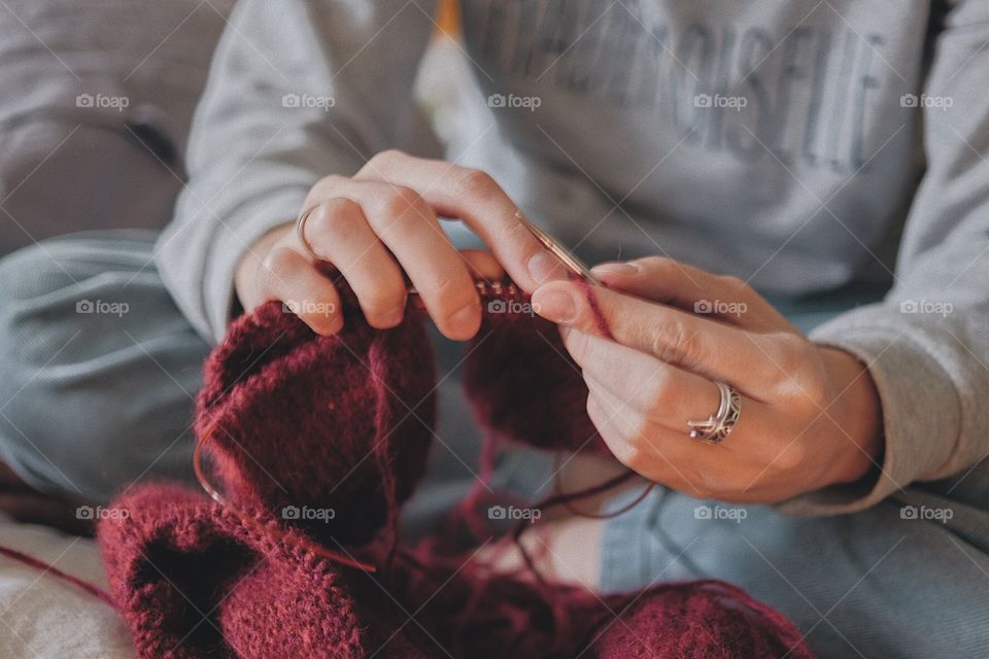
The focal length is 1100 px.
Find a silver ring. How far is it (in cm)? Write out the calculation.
Location: (719, 419)
Edges: (702, 441), (737, 391)
Span in the image = √((737 − 702)² + (441 − 391)²) = 61 px
Physical span ≈ 2.1 cm
Distance from the camera = focal length × physical span / span in the image = 1100 × 2.1 / 61 = 37.9 cm
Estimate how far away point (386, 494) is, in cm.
42.4
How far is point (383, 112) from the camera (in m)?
0.549
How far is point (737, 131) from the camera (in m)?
0.523
